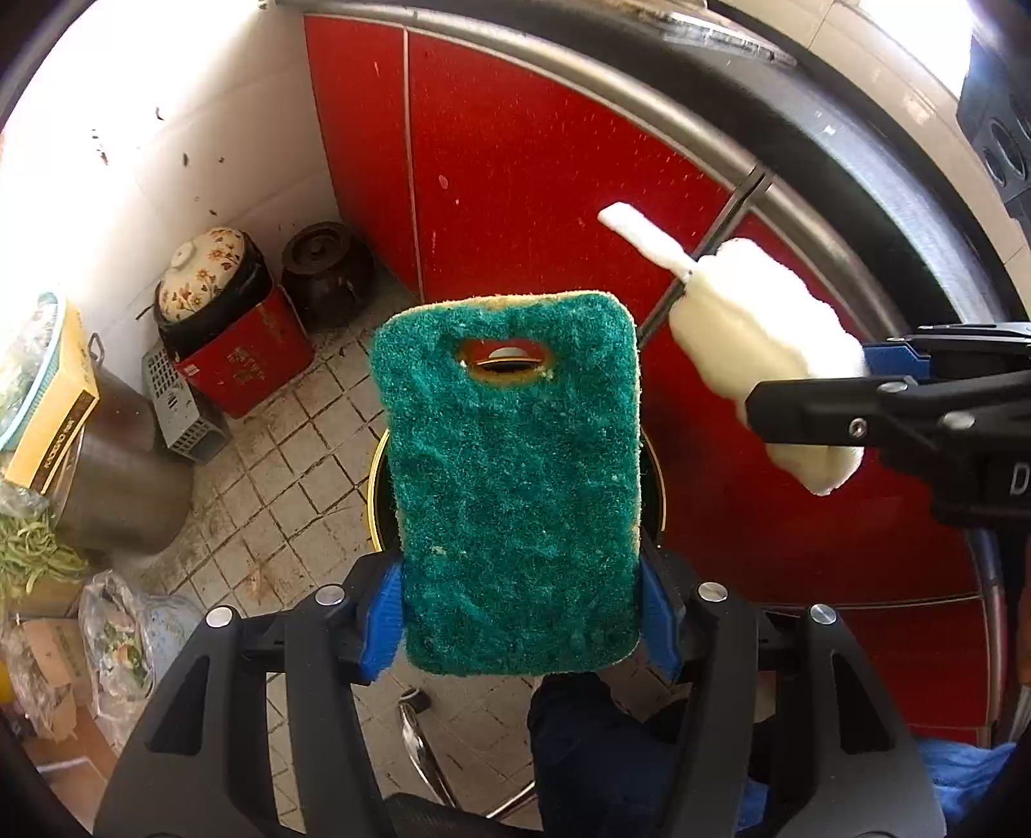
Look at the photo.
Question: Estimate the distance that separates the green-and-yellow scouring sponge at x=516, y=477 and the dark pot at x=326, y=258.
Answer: 82.3 cm.

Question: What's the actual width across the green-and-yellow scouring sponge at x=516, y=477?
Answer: 5.7 cm.

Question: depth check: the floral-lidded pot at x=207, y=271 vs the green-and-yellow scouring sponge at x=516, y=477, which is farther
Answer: The floral-lidded pot.

